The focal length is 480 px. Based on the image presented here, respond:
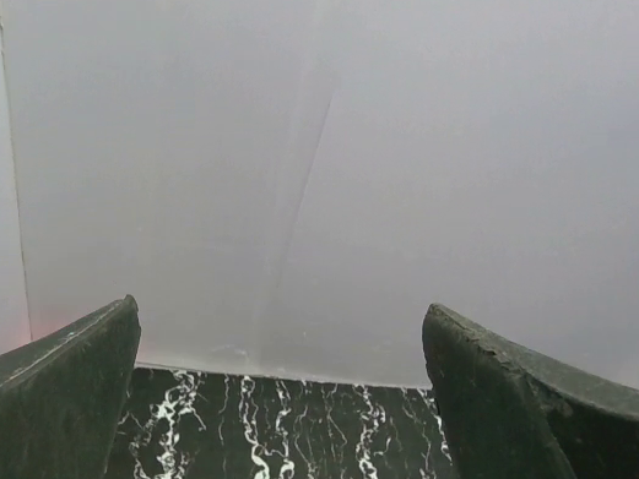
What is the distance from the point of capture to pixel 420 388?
36.45 inches

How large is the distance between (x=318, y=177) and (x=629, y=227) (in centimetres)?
52.9

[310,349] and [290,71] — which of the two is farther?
[310,349]

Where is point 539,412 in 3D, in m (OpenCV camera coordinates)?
(0.038, 0.030, 0.084)

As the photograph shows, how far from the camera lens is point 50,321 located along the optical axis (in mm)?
774

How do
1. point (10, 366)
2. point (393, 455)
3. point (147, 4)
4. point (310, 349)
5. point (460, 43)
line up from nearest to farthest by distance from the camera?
point (10, 366) < point (147, 4) < point (460, 43) < point (393, 455) < point (310, 349)

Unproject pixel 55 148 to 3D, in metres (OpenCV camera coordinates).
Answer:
(-0.367, -0.127, 0.643)

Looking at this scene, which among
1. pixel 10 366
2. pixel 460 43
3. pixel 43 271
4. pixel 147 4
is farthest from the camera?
pixel 43 271

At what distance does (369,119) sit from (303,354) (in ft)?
1.414

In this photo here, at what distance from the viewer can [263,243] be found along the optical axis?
0.755m

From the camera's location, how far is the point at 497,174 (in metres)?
0.748

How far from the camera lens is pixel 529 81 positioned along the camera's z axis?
26.91 inches

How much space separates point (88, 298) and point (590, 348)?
36.44 inches

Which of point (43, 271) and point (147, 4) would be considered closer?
point (147, 4)

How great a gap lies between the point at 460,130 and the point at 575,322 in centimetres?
46.2

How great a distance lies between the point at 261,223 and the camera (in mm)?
739

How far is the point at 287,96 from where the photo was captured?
25.70 inches

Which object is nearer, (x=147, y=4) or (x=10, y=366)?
(x=10, y=366)

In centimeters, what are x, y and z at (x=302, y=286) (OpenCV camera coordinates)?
(-2.9, 7.8, 80.1)

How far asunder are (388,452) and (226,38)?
66.6 cm

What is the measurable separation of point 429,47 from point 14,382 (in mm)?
661

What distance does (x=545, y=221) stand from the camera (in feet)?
2.621

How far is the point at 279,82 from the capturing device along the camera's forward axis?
642 millimetres
